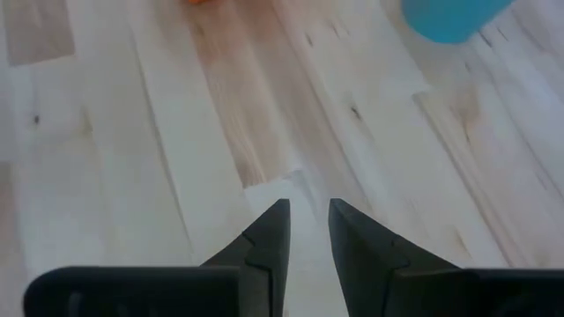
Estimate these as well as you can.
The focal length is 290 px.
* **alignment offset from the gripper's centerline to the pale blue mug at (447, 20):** right 12.4 cm, then up 8.1 cm
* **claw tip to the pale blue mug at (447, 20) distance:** 22.1 cm
